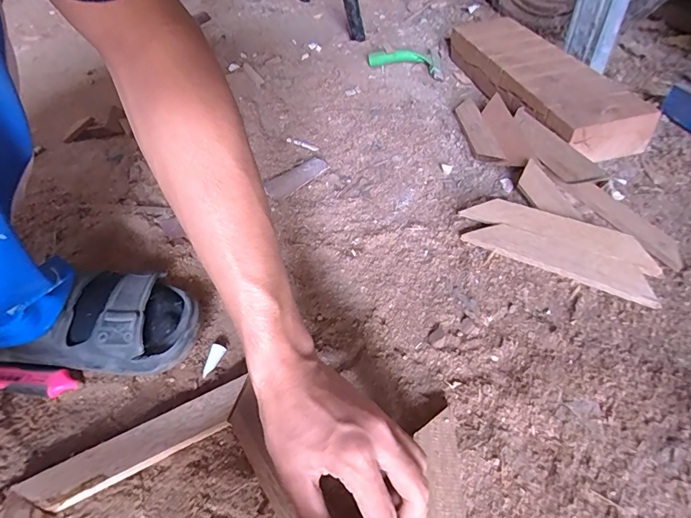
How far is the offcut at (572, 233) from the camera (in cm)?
45.4
